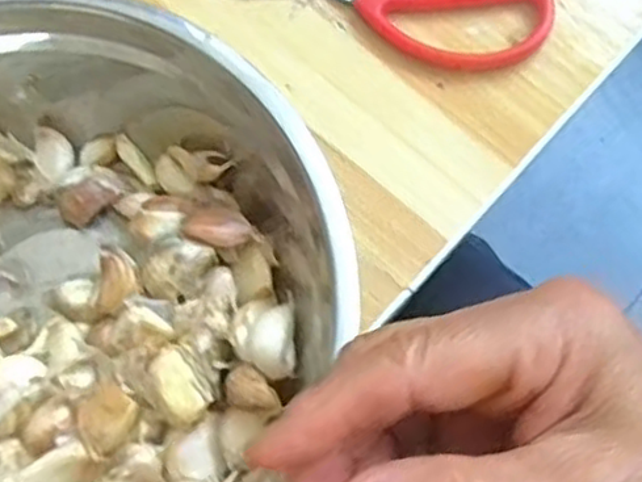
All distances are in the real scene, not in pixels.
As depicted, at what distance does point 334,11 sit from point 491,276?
0.862 feet

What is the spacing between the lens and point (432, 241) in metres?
0.37

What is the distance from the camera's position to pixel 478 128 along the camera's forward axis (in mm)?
382

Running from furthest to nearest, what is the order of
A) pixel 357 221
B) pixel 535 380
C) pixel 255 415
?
pixel 357 221 > pixel 255 415 > pixel 535 380

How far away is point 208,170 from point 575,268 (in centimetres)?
85.9

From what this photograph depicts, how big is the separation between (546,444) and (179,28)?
206 mm

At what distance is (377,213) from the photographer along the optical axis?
0.38 metres

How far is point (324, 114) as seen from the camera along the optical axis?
15.39 inches

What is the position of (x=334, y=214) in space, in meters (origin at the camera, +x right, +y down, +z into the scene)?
(0.005, -0.010, 0.301)

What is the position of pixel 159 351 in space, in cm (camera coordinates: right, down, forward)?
(-6.2, 4.3, 32.3)

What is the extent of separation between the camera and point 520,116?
38.5 cm

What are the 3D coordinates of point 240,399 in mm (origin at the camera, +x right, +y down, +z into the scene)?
(-30, 61, 319)

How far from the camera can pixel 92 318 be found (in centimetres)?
35.7

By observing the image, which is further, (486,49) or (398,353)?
(486,49)

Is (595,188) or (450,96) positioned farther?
(595,188)

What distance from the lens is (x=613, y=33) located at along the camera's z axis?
0.39 meters

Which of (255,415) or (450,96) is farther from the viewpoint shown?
(450,96)

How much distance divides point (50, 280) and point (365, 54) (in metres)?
0.18

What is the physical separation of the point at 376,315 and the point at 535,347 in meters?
0.15

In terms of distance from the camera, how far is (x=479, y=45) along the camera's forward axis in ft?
1.29

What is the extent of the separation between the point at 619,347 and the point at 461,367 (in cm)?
4.1

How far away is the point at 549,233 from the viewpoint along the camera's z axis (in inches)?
44.17

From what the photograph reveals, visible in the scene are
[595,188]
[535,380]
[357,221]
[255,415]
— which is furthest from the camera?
[595,188]
